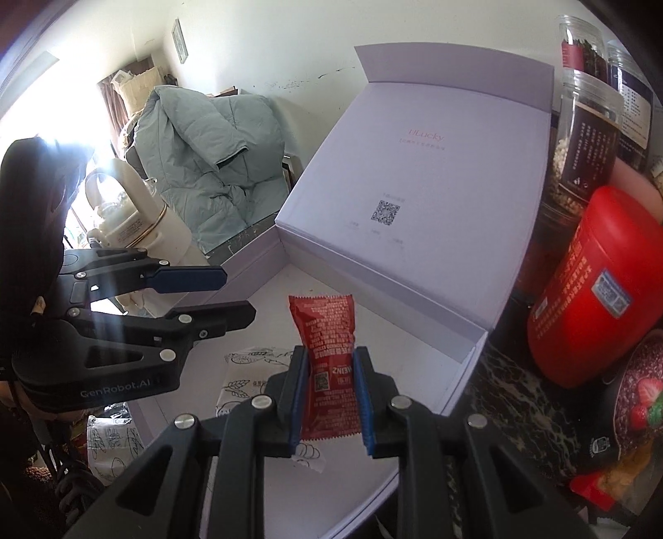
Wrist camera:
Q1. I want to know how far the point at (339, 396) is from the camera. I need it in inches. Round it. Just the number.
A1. 4

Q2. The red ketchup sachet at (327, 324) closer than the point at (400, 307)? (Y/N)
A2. Y

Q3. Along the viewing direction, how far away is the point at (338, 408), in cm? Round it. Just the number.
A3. 11

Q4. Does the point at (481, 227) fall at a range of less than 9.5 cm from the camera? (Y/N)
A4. N

